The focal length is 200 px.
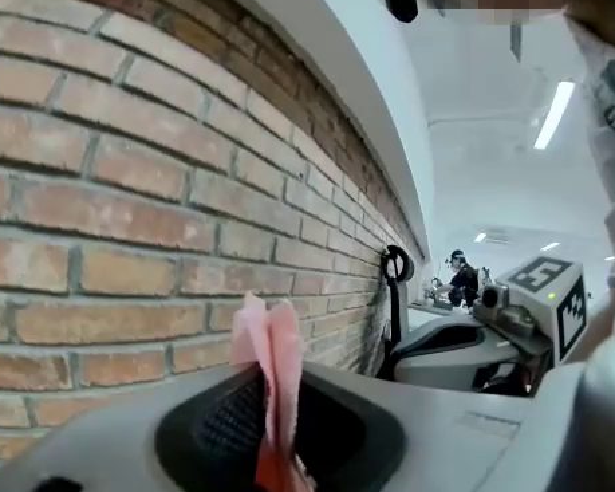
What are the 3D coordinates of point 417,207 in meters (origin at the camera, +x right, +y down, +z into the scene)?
(0.617, -0.220, 1.108)

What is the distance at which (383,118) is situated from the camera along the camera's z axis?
1.697 feet

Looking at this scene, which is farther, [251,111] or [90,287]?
[251,111]

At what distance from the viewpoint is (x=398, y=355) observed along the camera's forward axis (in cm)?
15.3

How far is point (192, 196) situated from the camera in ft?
0.763

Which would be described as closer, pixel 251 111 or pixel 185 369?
pixel 185 369

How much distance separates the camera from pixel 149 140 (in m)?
0.180

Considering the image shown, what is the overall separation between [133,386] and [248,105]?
0.457 m

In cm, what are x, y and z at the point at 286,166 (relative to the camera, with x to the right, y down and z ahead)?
(-3.8, -15.3, 38.0)

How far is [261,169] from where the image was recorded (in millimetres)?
331

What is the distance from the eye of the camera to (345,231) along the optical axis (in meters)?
0.611

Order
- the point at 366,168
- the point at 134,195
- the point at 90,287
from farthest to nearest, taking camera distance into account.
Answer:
the point at 366,168 > the point at 134,195 > the point at 90,287

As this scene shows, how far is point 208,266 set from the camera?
25.7cm

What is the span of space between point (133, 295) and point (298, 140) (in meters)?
0.406

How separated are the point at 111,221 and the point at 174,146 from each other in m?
0.120

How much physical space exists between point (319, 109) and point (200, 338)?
561 millimetres

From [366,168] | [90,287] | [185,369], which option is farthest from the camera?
[366,168]

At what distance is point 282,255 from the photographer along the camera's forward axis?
385 mm

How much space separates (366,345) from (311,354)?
0.574 metres

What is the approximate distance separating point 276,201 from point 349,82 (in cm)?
34.5

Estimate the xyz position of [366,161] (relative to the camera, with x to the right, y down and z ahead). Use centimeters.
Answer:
(22.1, -30.9, 73.2)

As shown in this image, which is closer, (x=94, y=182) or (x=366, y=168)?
(x=94, y=182)

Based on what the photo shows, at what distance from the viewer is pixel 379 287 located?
101.1cm
